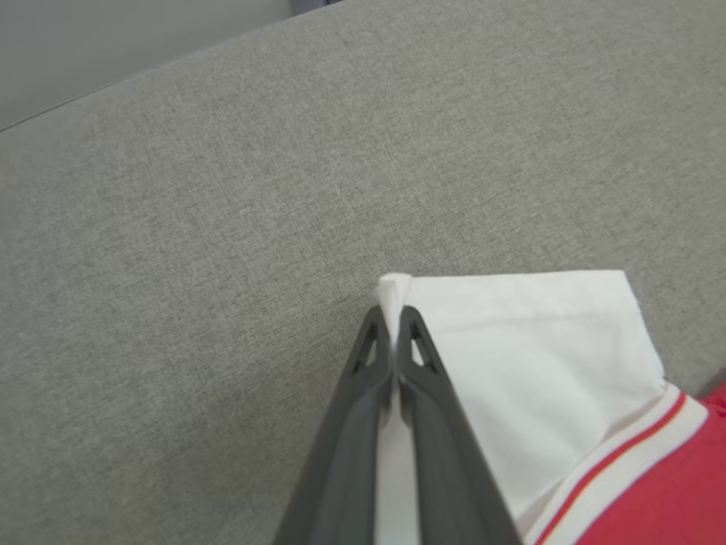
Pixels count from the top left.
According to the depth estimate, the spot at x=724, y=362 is 13.6 cm from the camera.
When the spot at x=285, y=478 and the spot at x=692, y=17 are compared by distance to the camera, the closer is the spot at x=285, y=478.
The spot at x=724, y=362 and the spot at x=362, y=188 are 16.9 cm apart.
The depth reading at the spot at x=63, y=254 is 13.9 cm.
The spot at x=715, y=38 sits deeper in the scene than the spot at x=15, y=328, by 5.7 cm.
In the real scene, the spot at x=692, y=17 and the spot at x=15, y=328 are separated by 35.5 cm, point to point.
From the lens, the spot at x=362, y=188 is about 14.8 cm away.
